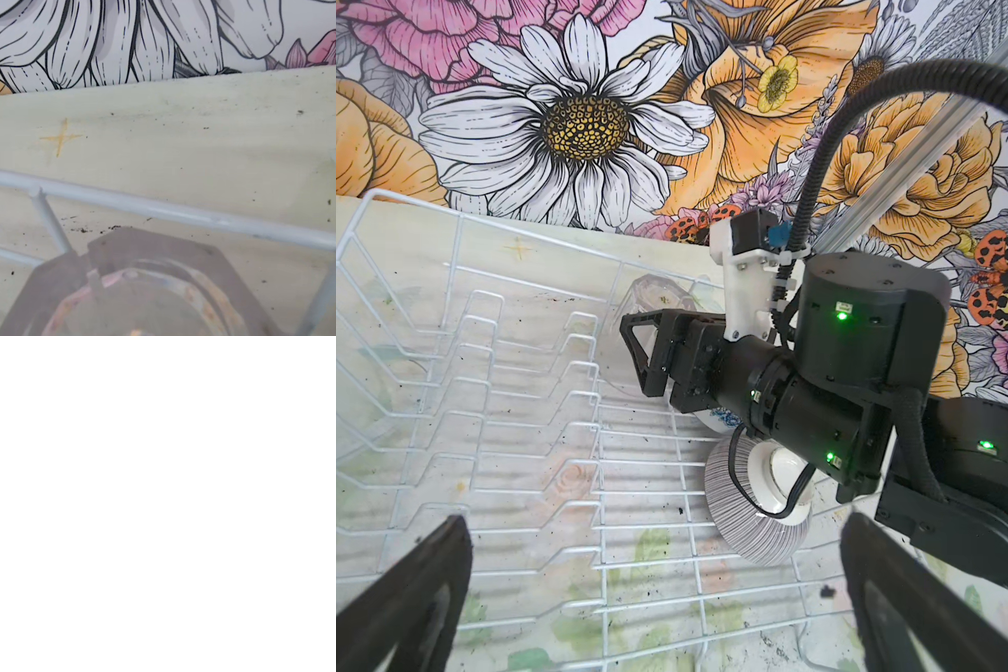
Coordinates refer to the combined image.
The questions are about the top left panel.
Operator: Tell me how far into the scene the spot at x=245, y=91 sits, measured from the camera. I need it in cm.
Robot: Maybe 27.1cm.
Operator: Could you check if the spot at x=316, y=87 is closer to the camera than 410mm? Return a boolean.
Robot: True
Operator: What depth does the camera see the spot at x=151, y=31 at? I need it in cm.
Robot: About 28.4cm from the camera.
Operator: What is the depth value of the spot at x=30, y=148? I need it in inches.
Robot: The depth is 10.4in.
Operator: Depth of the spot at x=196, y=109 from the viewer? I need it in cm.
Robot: Somewhere near 26.7cm.
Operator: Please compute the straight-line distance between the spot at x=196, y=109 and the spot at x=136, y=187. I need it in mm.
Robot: Just about 74mm.
